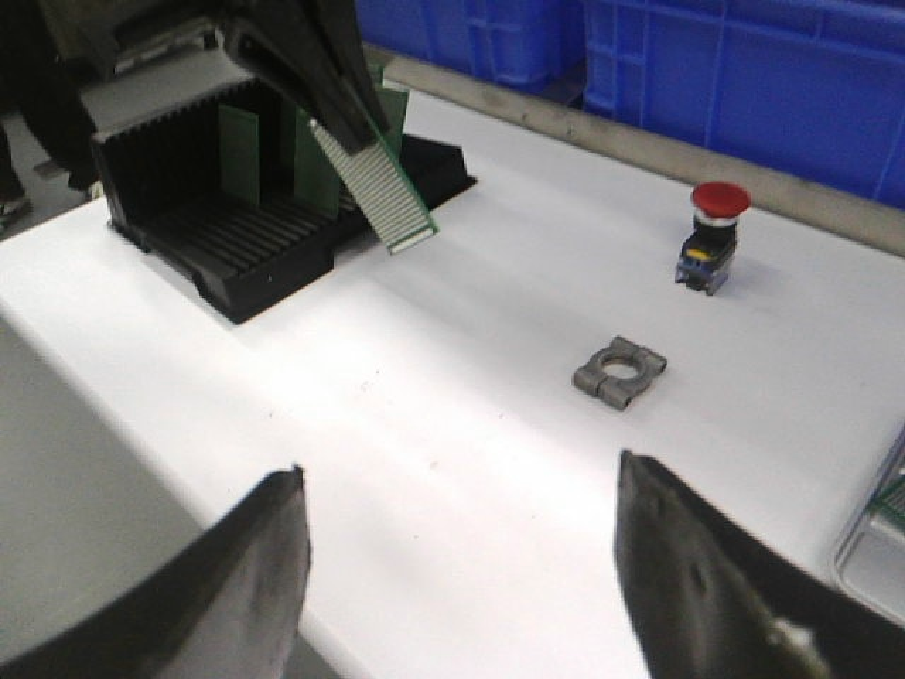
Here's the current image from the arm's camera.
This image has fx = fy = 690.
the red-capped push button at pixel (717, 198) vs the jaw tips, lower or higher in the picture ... higher
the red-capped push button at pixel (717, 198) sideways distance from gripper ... 178 millimeters to the right
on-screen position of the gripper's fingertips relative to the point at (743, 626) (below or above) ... above
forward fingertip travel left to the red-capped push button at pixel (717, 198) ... 381 millimeters
